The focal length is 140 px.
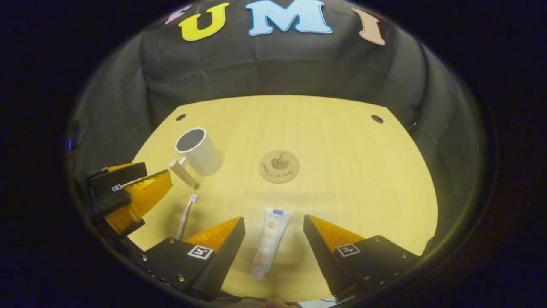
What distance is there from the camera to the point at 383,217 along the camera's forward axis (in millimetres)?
204

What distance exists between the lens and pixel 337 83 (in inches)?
19.17

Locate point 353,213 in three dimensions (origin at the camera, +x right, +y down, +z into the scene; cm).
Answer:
(16.0, 12.9, 22.5)

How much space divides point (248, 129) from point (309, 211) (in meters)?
0.326

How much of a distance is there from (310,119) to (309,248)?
1.420 ft

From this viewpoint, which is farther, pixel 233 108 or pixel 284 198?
pixel 233 108

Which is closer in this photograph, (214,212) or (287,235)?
(287,235)

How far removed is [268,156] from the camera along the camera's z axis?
33.9 cm

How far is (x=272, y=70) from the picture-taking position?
507 millimetres

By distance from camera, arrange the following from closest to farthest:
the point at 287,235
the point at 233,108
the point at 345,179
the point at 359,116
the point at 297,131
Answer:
the point at 287,235, the point at 345,179, the point at 297,131, the point at 359,116, the point at 233,108

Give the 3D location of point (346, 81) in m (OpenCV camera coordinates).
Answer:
(0.325, -0.390, 0.465)

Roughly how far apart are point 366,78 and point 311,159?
1.746 feet

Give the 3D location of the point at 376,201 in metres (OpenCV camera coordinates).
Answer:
(0.230, 0.112, 0.233)

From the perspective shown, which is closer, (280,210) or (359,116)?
(280,210)

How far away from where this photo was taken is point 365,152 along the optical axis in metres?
0.335

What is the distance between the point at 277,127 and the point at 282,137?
0.058 meters

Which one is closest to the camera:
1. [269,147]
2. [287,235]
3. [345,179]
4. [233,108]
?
[287,235]

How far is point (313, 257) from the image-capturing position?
174 millimetres

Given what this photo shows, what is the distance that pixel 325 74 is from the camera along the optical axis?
46.8cm

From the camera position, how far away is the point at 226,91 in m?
0.619

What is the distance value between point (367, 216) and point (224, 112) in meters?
0.618

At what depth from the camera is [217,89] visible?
606 millimetres

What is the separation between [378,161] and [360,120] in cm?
22.4
